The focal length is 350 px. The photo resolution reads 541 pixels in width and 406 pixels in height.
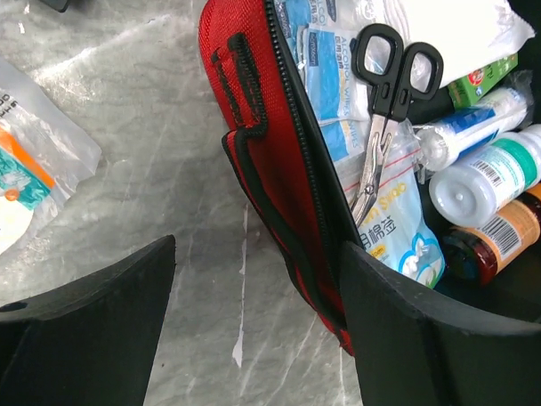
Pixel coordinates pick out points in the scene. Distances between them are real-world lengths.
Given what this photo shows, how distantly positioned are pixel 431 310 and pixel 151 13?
0.594ft

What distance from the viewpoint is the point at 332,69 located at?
0.183 metres

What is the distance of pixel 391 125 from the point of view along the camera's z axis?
208 millimetres

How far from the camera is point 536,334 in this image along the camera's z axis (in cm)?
4.2

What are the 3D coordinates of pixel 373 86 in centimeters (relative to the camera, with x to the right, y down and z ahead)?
(5.9, -6.6, 19.9)

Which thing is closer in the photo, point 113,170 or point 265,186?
point 265,186

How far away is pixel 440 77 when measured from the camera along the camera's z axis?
0.210 meters

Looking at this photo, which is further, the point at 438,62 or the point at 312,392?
the point at 312,392

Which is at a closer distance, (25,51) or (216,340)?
(25,51)

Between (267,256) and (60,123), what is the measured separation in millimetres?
134

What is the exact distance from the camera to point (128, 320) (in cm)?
10.1

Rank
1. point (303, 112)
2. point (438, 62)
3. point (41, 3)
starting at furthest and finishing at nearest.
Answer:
point (438, 62) > point (41, 3) > point (303, 112)

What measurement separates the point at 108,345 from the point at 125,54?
5.59 inches

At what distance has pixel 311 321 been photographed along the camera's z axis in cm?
24.5

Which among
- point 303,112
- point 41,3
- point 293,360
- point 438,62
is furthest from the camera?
point 293,360

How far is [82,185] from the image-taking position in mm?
174

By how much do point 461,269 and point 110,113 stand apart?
24.8 centimetres

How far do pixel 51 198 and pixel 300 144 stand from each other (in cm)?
12.3

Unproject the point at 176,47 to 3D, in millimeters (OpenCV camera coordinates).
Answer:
(-49, -81, 181)

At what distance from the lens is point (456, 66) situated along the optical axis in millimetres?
213

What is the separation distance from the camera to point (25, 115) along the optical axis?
156 millimetres

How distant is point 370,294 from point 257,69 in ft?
0.284

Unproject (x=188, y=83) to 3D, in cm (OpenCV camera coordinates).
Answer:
(-4.4, -6.4, 18.6)
